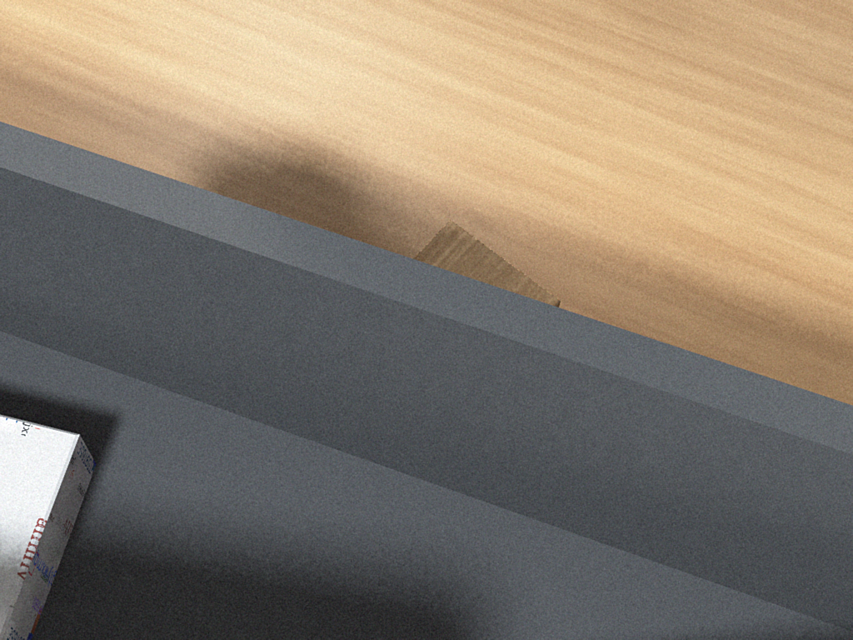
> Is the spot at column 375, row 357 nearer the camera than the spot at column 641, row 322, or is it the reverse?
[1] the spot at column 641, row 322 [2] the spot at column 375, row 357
[2] the spot at column 375, row 357
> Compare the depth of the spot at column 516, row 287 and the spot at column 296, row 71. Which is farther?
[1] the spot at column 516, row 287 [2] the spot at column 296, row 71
[2] the spot at column 296, row 71
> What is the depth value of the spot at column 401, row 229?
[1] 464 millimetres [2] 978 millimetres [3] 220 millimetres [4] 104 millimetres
[1] 464 millimetres
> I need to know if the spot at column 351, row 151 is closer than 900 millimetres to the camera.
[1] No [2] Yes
[2] Yes
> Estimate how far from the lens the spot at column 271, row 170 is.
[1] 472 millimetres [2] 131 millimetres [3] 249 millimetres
[1] 472 millimetres
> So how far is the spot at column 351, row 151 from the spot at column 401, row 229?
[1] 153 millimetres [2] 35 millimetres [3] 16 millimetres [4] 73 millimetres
[2] 35 millimetres
